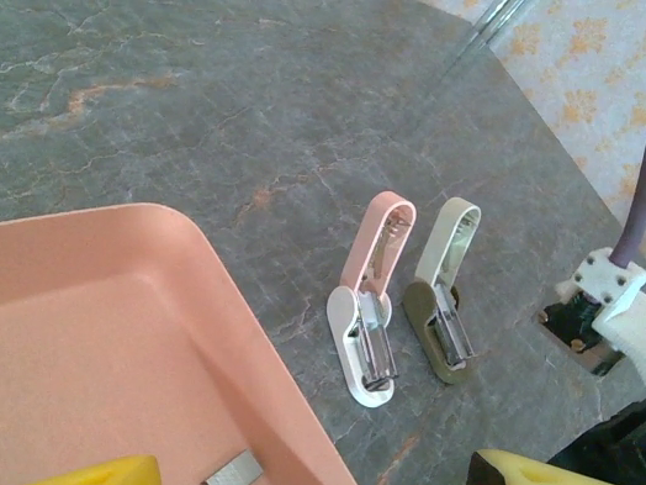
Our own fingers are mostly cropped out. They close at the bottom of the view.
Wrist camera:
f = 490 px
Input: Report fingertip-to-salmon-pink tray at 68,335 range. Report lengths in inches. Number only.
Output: 5.7
